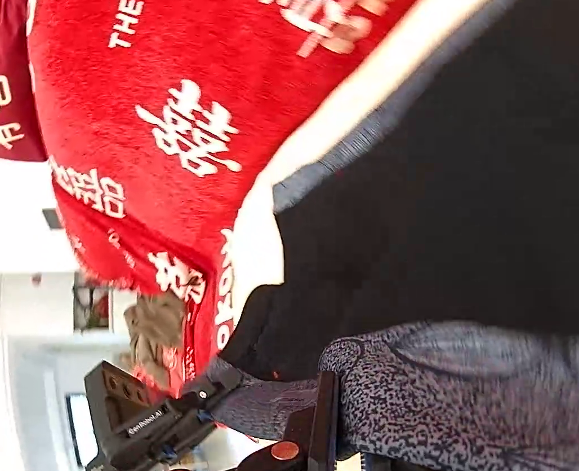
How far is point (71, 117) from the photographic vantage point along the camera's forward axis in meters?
0.578

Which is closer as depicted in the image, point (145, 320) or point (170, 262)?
point (170, 262)

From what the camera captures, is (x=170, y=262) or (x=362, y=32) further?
(x=170, y=262)

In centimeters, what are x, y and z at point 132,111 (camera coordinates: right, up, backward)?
(-28.6, 22.9, -55.4)

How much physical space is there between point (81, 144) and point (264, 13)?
52.8cm

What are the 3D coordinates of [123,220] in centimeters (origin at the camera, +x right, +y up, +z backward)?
(-50.1, 6.3, -96.2)

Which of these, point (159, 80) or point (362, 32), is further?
point (159, 80)

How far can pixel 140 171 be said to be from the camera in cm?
71.3

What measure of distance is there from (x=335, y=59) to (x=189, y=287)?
1.045 metres

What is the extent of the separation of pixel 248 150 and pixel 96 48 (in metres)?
0.331

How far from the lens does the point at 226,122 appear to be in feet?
1.706

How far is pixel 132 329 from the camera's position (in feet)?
5.081

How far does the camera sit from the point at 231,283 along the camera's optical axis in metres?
0.787

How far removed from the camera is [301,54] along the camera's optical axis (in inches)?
15.07

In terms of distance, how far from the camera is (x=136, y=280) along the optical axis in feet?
4.719

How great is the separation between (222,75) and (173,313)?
121.2 centimetres

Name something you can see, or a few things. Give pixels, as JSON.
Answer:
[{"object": "black pants", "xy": [549, 225]}]

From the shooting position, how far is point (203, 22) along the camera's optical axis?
1.267 ft
